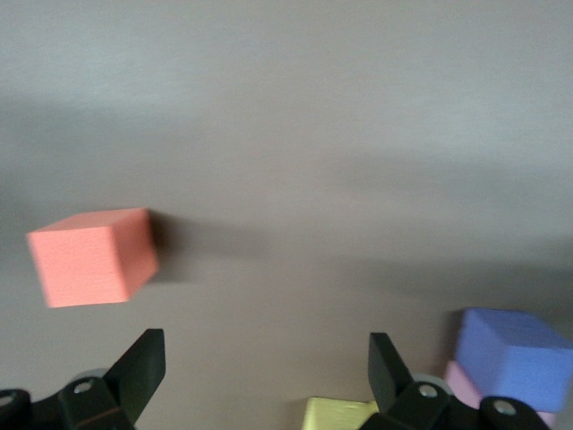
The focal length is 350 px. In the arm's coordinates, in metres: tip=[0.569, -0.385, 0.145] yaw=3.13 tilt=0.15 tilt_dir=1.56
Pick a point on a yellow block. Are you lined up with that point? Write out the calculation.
Yellow block: at (327, 414)
Where the gripper would land: (277, 249)
Offset right in the picture ≈ 0.044 m
Offset up in the picture ≈ -0.163 m
Picture right, in the arm's axes = (cos(yaw), sin(yaw)) = (cos(3.13), sin(3.13)) = (-1.000, 0.012)
Picture up, in the arm's axes = (-sin(yaw), cos(yaw)) = (-0.012, -1.000)
Move = offset right · picture right + offset up · picture up = 0.044 · (-1.000, 0.012) + (-0.163) · (-0.012, -1.000) = (-0.042, 0.164) m
Goal = tip + move = (0.569, -0.385) + (-0.042, 0.164) = (0.527, -0.221) m
Distance to move = √((-0.042)² + 0.164²) = 0.169 m
Lined up (within 0.02 m)? 0.169 ≥ 0.02, so no
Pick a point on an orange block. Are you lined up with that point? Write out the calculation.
Orange block: at (94, 257)
Where the gripper would land: (277, 249)
Offset right in the picture ≈ -0.132 m
Offset up in the picture ≈ 0.015 m (measured parallel to the ground, though from here the point appears below the landing spot)
Picture right, in the arm's axes = (cos(yaw), sin(yaw)) = (cos(3.13), sin(3.13)) = (-1.000, 0.012)
Picture up, in the arm's axes = (-sin(yaw), cos(yaw)) = (-0.012, -1.000)
Move = offset right · picture right + offset up · picture up = -0.132 · (-1.000, 0.012) + 0.015 · (-0.012, -1.000) = (0.132, -0.017) m
Goal = tip + move = (0.569, -0.385) + (0.132, -0.017) = (0.701, -0.402) m
Distance to move = √(0.132² + (-0.017)²) = 0.133 m
Lined up (within 0.02 m)? 0.133 ≥ 0.02, so no
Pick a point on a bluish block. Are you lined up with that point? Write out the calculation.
Bluish block: at (514, 357)
Where the gripper would land: (277, 249)
Offset right in the picture ≈ 0.184 m
Offset up in the picture ≈ -0.073 m
Picture right, in the arm's axes = (cos(yaw), sin(yaw)) = (cos(3.13), sin(3.13)) = (-1.000, 0.012)
Picture up, in the arm's axes = (-sin(yaw), cos(yaw)) = (-0.012, -1.000)
Move = offset right · picture right + offset up · picture up = 0.184 · (-1.000, 0.012) + (-0.073) · (-0.012, -1.000) = (-0.183, 0.075) m
Goal = tip + move = (0.569, -0.385) + (-0.183, 0.075) = (0.386, -0.310) m
Distance to move = √((-0.183)² + 0.075²) = 0.198 m
Lined up (within 0.02 m)? 0.198 ≥ 0.02, so no
